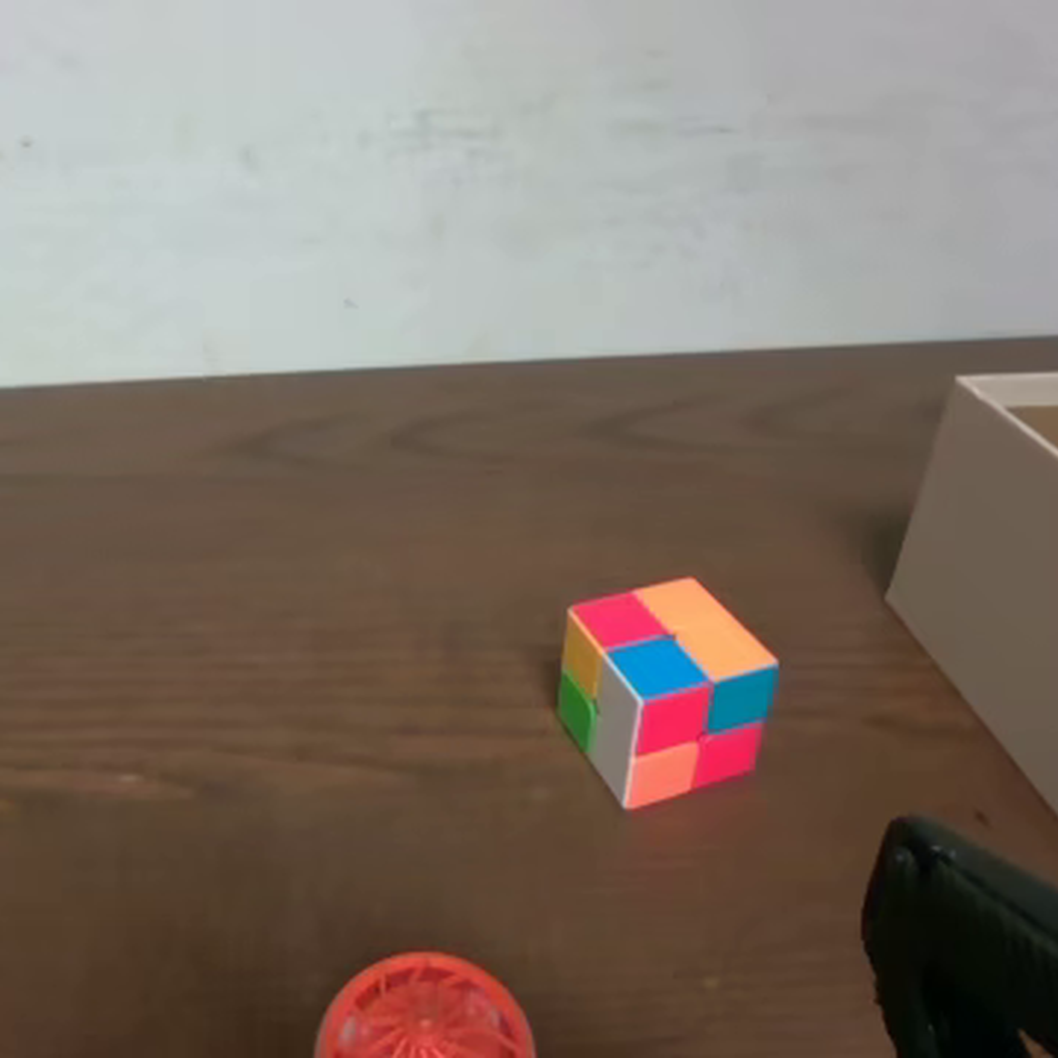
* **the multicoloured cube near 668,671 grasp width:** 76 mm.
